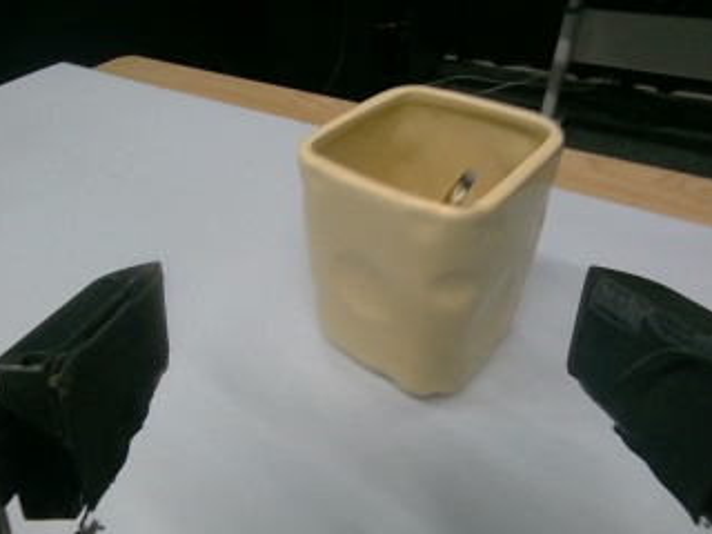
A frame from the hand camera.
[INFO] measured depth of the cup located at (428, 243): 16.2 centimeters
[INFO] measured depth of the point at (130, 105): 49.4 centimeters
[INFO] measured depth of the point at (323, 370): 24.4 centimeters
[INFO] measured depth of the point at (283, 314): 27.2 centimeters
